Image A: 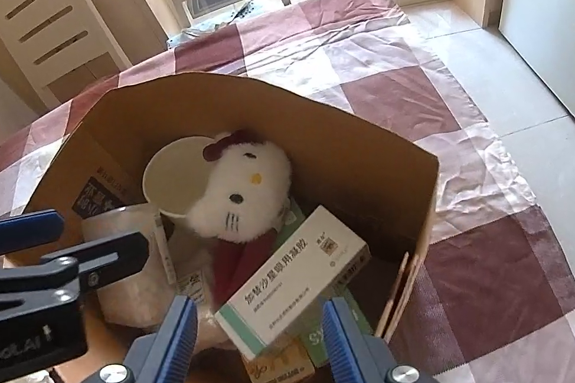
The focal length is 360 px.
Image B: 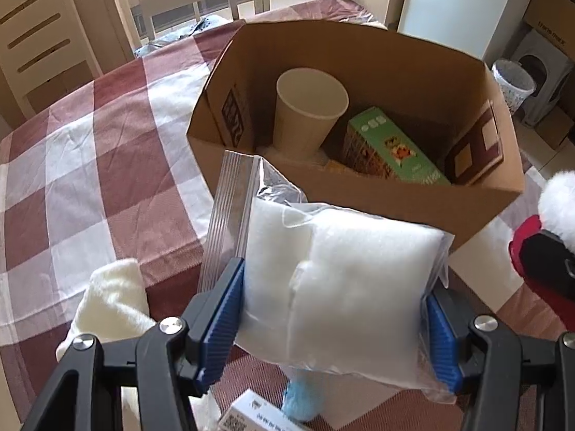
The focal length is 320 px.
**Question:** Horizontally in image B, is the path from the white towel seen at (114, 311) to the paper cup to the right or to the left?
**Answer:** Right

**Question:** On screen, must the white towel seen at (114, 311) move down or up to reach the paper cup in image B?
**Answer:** Up

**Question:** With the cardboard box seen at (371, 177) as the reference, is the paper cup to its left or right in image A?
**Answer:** Left

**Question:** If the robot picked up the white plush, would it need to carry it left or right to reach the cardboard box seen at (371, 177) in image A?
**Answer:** Right

